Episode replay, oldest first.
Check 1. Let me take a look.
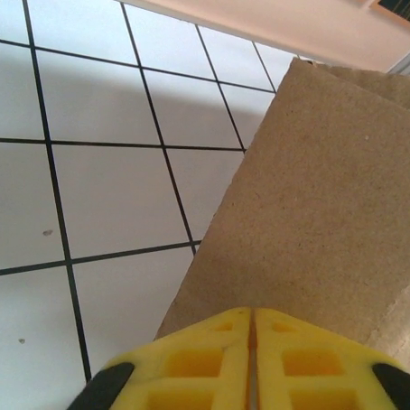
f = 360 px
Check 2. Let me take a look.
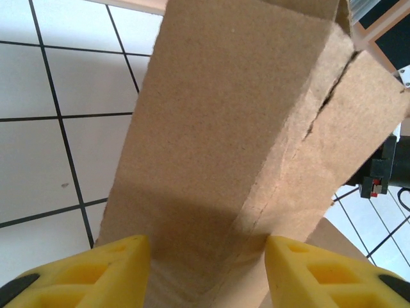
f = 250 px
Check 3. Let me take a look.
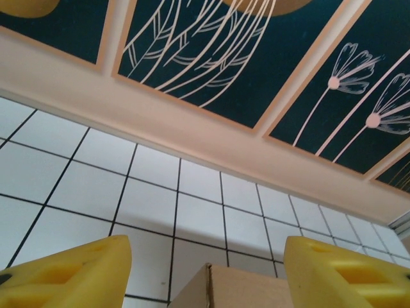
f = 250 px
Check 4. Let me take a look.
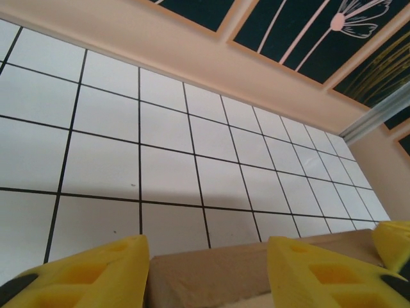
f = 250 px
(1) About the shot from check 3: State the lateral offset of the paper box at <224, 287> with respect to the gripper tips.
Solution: 1.6 cm to the right
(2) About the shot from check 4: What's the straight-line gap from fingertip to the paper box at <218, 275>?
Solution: 5.7 cm
